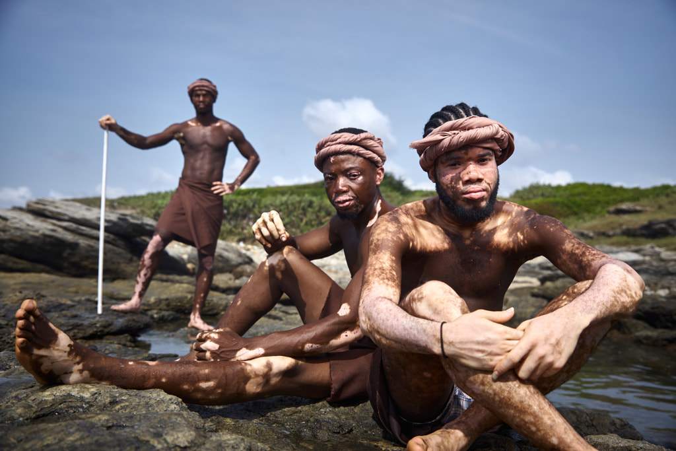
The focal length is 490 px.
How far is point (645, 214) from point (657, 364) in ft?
47.5

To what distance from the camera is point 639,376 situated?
5.31 m

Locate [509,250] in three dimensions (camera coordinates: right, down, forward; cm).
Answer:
(90, 13, 256)

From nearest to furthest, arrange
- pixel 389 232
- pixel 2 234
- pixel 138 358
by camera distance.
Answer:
pixel 389 232 → pixel 138 358 → pixel 2 234

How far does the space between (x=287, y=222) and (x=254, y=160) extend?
10.9 m

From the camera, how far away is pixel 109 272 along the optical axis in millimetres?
9180

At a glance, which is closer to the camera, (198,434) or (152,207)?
(198,434)

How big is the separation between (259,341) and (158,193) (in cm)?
2441

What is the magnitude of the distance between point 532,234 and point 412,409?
3.50ft

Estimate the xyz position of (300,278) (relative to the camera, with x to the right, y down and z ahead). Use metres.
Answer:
(-0.24, 0.33, 3.08)

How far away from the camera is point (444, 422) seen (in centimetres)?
251

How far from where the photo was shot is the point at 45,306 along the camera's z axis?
529cm

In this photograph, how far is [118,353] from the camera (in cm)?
397

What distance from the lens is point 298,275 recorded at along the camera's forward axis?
3076 millimetres

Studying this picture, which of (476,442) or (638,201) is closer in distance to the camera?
(476,442)

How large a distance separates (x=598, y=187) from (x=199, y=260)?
26.1 m

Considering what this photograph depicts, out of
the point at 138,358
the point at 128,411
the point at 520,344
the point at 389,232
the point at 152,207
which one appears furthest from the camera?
the point at 152,207

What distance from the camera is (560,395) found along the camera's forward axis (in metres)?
4.54

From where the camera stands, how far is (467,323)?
177 cm

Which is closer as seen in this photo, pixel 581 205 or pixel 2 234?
pixel 2 234

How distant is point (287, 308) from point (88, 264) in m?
4.22

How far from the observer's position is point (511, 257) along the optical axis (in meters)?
2.60

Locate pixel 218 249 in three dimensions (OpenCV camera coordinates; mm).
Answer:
(-2654, 541, 10781)
